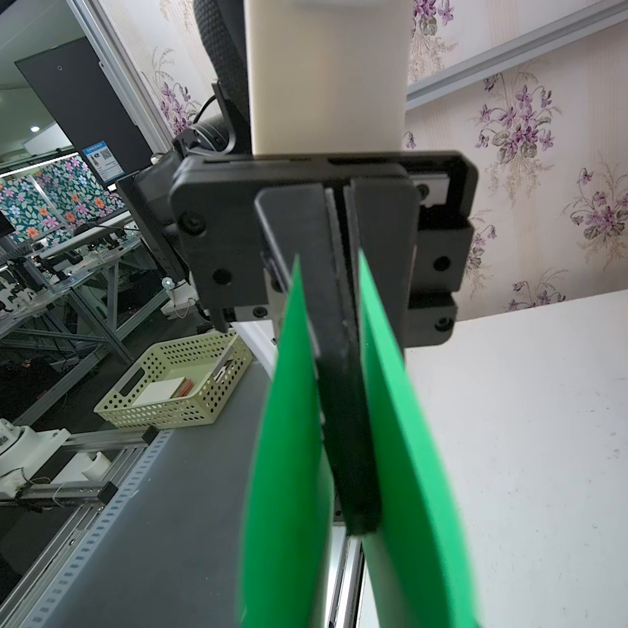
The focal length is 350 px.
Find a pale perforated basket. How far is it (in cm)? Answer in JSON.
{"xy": [167, 360], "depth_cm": 92.0}
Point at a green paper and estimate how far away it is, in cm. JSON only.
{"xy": [415, 552], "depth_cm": 5.1}
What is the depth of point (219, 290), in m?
0.12
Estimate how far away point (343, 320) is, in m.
0.08
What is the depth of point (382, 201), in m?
0.10
